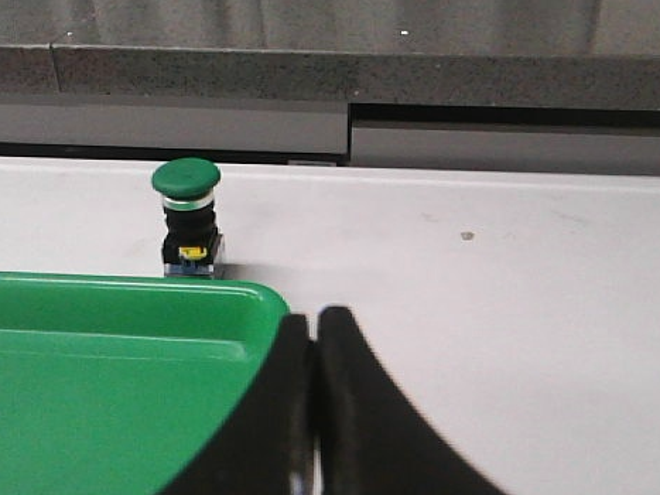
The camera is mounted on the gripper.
- Euclidean distance to the green tray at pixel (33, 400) from fingertips: 10.9 inches
- side offset from the gripper to the green button: left: 2.9 inches
- TCP to the green button along tool axis: 10.2 inches
